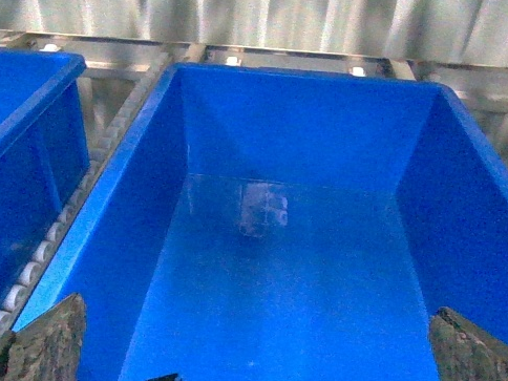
Query: Side of the blue bin at [265, 248] with respect to the end effector: left or right? Tell me briefly.
Result: From the hand's current position, the blue bin at [265, 248] is to the right.
Query: Report the depth value at the blue bin at [265, 248]. (in inches) Tell me briefly.
Result: The blue bin at [265, 248] appears at a camera distance of 21.5 inches.
